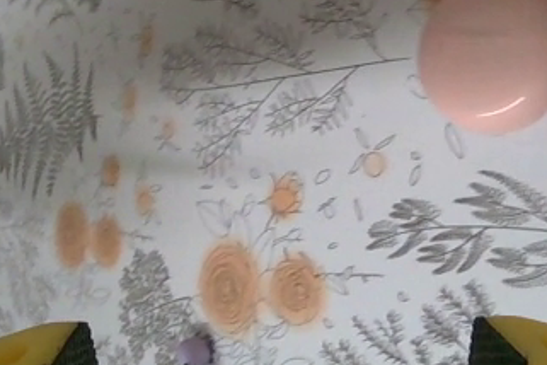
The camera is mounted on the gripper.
Which half of the photo could you skip when looking for the pale pink round case at (x=496, y=50), right or left?
Answer: left
After a vertical flip of this frame, where would the pale pink round case at (x=496, y=50) appear: right or left?
Answer: right
